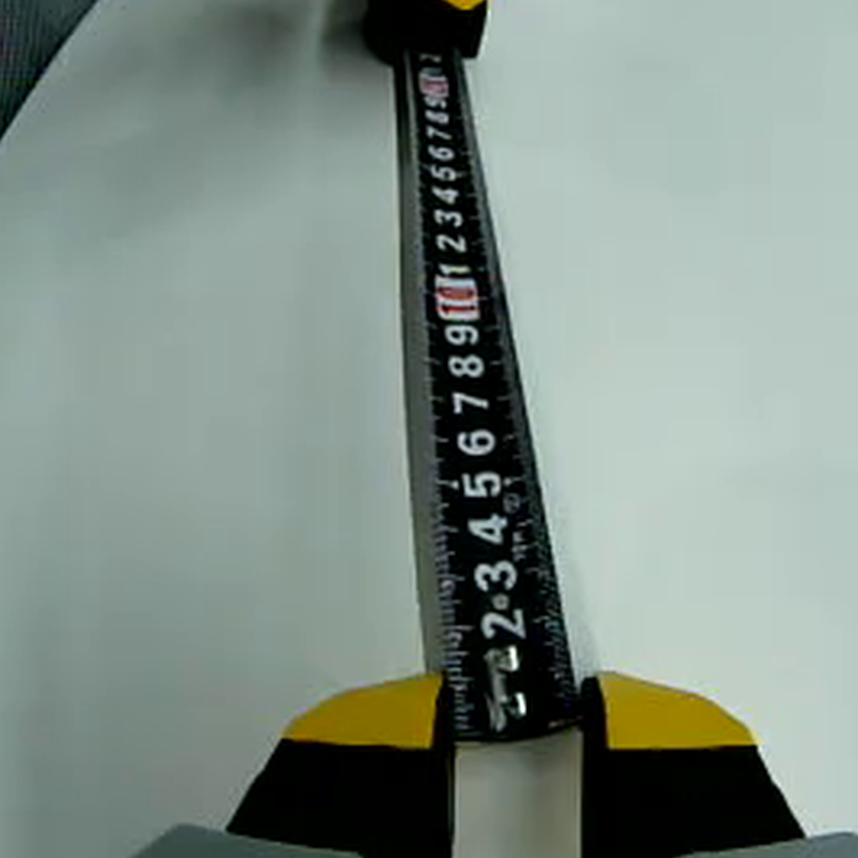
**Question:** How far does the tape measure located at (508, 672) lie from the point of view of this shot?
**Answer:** Around 11.5 cm

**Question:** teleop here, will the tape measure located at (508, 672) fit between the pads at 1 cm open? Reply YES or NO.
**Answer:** NO

